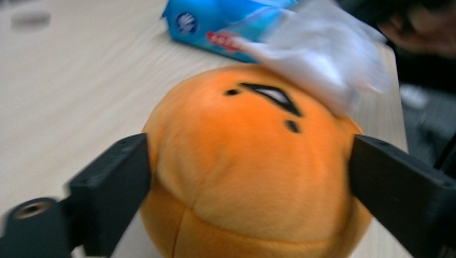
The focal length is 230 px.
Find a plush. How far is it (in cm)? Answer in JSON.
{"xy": [251, 198], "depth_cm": 6.8}
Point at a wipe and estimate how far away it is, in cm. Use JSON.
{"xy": [321, 49], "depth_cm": 10.5}
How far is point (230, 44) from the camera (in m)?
0.298
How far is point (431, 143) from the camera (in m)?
1.161
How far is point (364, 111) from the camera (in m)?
0.264
